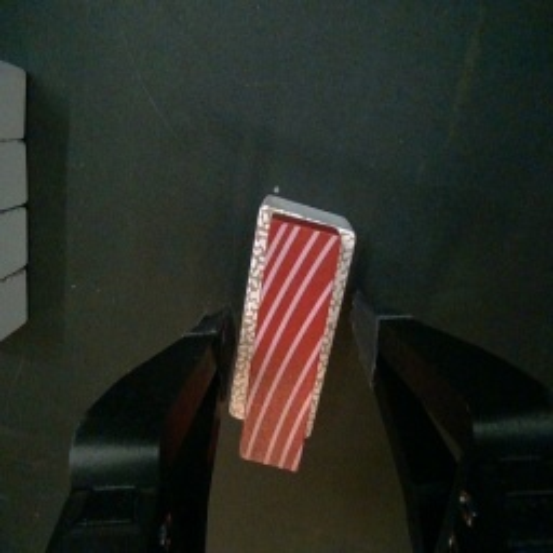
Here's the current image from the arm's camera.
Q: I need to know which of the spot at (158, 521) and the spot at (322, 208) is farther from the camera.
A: spot at (322, 208)
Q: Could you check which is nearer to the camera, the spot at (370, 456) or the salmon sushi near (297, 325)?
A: salmon sushi near (297, 325)
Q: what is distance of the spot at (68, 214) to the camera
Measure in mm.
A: 157
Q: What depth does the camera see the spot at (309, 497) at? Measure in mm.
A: 181
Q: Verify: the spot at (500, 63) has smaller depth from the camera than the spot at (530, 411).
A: No.
